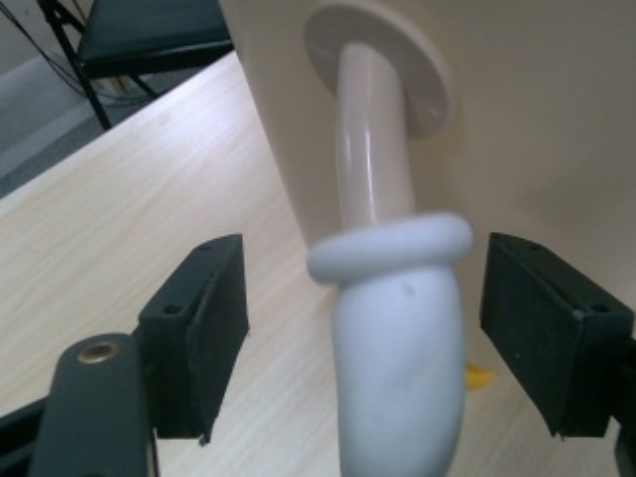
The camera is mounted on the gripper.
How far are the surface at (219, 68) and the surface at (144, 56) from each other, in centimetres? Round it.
61 centimeters

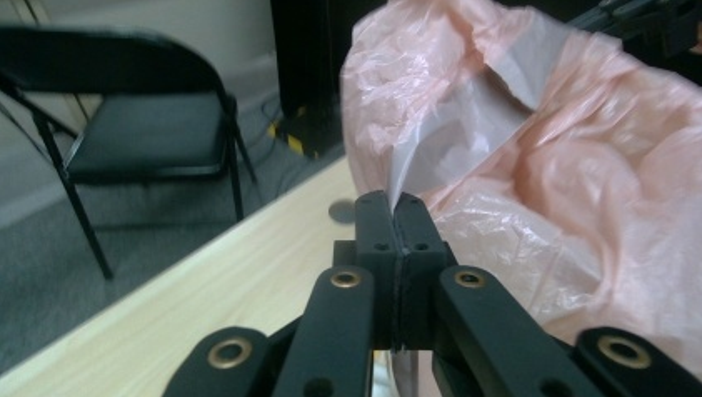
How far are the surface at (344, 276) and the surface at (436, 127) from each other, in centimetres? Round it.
8 centimeters

